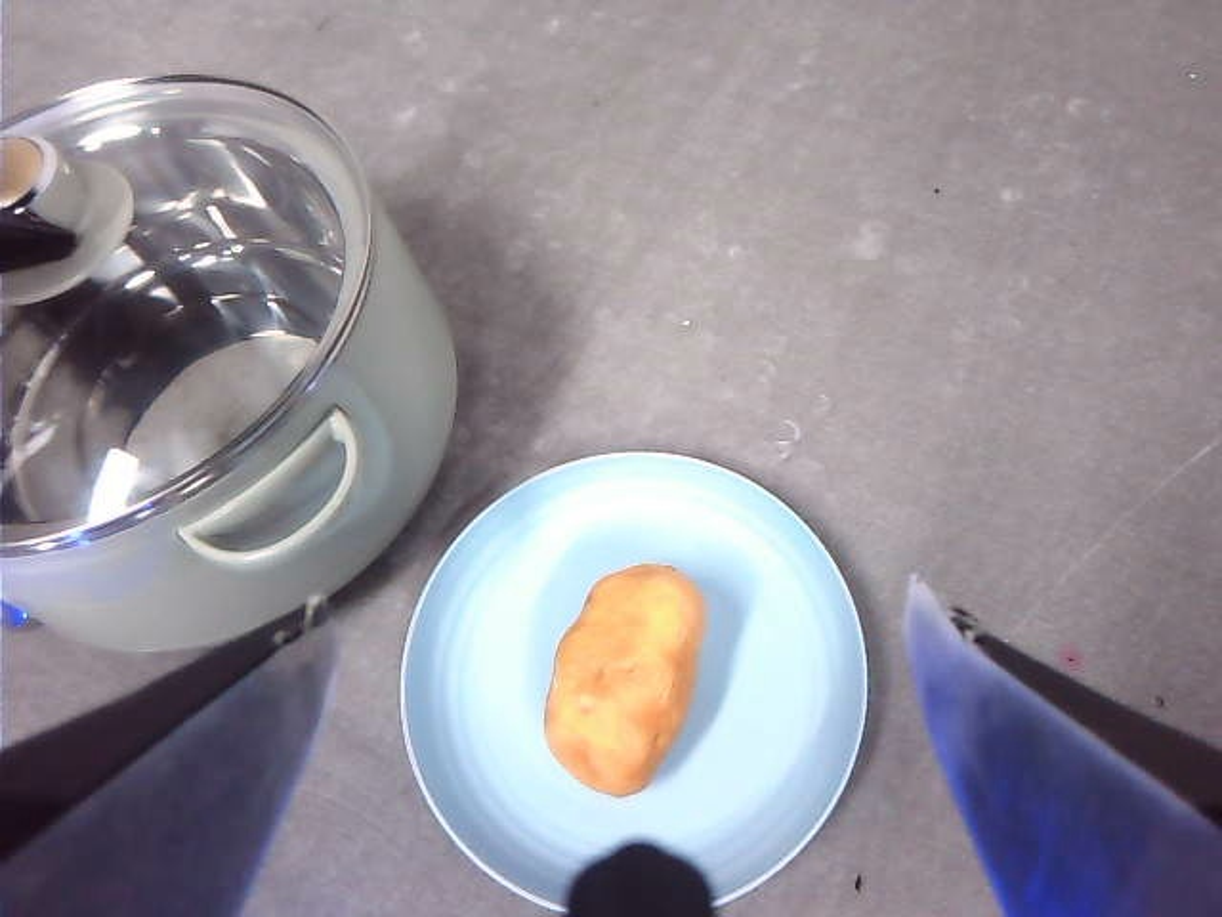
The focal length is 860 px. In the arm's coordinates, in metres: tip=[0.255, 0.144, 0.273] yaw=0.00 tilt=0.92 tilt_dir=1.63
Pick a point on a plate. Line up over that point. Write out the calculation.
Plate: at (753, 774)
Spot straight below the gripper: (670, 849)
Gap right in the image ≈ 0.036 m
Gap up in the image ≈ 0.028 m
Image right, in the arm's axes = (cos(yaw), sin(yaw)) = (cos(0.00), sin(0.00)) = (1.000, 0.000)
Image up, in the arm's axes = (-sin(yaw), cos(yaw)) = (0.000, 1.000)
Move = gap right × image right + gap up × image up = 0.036 × (1.000, 0.000) + 0.028 × (0.000, 1.000) = (0.036, 0.028) m
Target = tip + move = (0.255, 0.144) + (0.036, 0.028) = (0.291, 0.172) m
Distance to move = √(0.036² + 0.028²) = 0.046 m
Lined up before moving (within 0.02 m)? 0.046 ≥ 0.02, so no
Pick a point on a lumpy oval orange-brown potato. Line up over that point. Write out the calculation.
Lumpy oval orange-brown potato: at (631, 650)
Spot straight below the gripper: (670, 849)
Gap right in the image ≈ -0.013 m
Gap up in the image ≈ 0.064 m
Image right, in the arm's axes = (cos(yaw), sin(yaw)) = (cos(0.00), sin(0.00)) = (1.000, 0.000)
Image up, in the arm's axes = (-sin(yaw), cos(yaw)) = (0.000, 1.000)
Move = gap right × image right + gap up × image up = -0.013 × (1.000, 0.000) + 0.064 × (0.000, 1.000) = (-0.013, 0.064) m
Target = tip + move = (0.255, 0.144) + (-0.013, 0.064) = (0.242, 0.208) m
Distance to move = √((-0.013)² + 0.064²) = 0.065 m
Lined up before moving (within 0.02 m)? 0.065 ≥ 0.02, so no
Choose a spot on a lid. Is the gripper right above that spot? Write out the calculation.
Lid: at (184, 214)
Spot straight below the gripper: (670, 849)
Gap right in the image ≈ -0.237 m
Gap up in the image ≈ 0.283 m
Image right, in the arm's axes = (cos(yaw), sin(yaw)) = (cos(0.00), sin(0.00)) = (1.000, 0.000)
Image up, in the arm's axes = (-sin(yaw), cos(yaw)) = (0.000, 1.000)
Move = gap right × image right + gap up × image up = -0.237 × (1.000, 0.000) + 0.283 × (0.000, 1.000) = (-0.237, 0.283) m
Target = tip + move = (0.255, 0.144) + (-0.237, 0.283) = (0.018, 0.427) m
Distance to move = √((-0.237)² + 0.283²) = 0.369 m
Lined up (within 0.02 m)? 0.369 ≥ 0.02, so no
